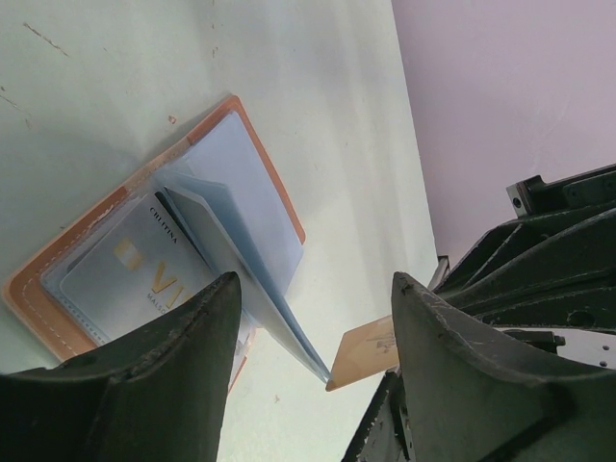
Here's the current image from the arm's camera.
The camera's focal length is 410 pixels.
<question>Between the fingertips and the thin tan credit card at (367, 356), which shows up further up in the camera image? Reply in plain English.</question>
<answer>In the camera image, the fingertips appear further up.</answer>
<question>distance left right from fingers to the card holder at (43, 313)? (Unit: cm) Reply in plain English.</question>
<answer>The left/right gap between the gripper fingers and the card holder at (43, 313) measures 8.6 centimetres left.</answer>
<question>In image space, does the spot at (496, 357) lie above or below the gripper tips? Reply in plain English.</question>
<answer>The spot at (496, 357) appears below the gripper tips in the picture.</answer>
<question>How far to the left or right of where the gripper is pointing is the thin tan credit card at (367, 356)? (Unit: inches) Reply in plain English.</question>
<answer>The left/right gap between the gripper fingers and the thin tan credit card at (367, 356) measures 0.8 inches right.</answer>
